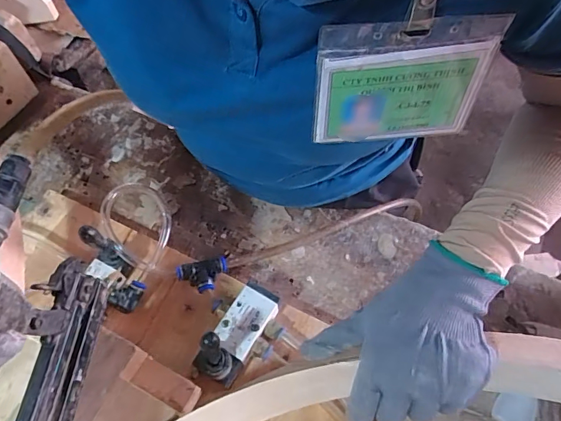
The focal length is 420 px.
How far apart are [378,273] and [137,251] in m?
0.29

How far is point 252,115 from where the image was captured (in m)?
0.29

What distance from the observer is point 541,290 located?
19.19 inches

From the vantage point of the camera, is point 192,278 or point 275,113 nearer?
point 275,113

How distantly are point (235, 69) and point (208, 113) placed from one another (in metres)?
0.04

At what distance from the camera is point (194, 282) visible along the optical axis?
449 millimetres

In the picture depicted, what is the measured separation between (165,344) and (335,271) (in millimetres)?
207

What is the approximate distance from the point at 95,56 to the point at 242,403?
681 mm

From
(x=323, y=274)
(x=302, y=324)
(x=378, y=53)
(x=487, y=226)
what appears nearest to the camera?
(x=378, y=53)

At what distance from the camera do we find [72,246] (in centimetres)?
49.4

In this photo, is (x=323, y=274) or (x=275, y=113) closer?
(x=275, y=113)

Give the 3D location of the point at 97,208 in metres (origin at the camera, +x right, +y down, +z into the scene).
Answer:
(-0.243, -0.002, 0.548)

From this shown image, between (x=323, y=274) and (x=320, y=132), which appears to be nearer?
(x=320, y=132)

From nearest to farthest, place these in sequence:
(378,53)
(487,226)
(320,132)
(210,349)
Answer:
(378,53) < (320,132) < (487,226) < (210,349)

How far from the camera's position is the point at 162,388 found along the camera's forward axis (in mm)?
360

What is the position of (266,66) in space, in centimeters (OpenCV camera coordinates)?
(-0.9, -9.2, 26.9)

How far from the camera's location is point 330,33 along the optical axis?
22.1 centimetres

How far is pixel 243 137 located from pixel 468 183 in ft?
4.57

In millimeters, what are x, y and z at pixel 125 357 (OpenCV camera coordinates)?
(-130, 123, 346)

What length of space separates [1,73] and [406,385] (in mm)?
638

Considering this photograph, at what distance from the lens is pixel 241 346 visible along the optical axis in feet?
1.33

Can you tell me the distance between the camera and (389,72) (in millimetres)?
241

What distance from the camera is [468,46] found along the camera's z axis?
234 millimetres
